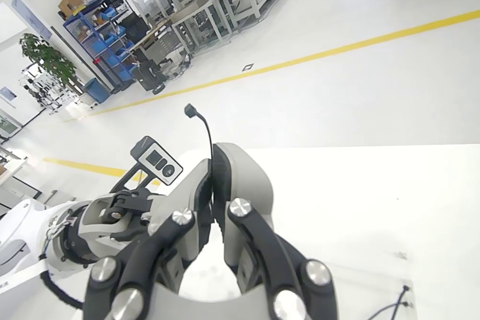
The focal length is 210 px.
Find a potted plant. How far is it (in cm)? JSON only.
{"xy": [36, 47], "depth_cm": 449.6}
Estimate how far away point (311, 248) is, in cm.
31.2
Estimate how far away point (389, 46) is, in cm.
159.6
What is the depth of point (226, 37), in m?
3.620
